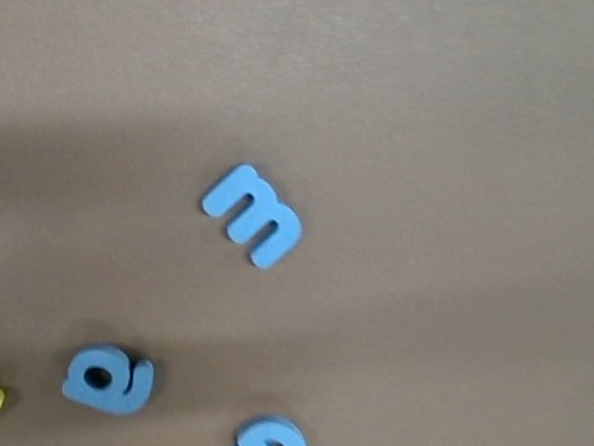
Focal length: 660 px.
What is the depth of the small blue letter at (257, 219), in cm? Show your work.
True size ≈ 3.7 cm
Opposite edges: (220, 180), (288, 251)
Apparent size = sqrt((288 - 220)^2 + (251 - 180)^2) = 98 px
Distance = focal length * true size / apparent size = 660 * 3.7 / 98 = 24.9 cm
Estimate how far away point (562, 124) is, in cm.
25.1
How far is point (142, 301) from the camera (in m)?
0.26
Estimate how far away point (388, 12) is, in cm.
23.8
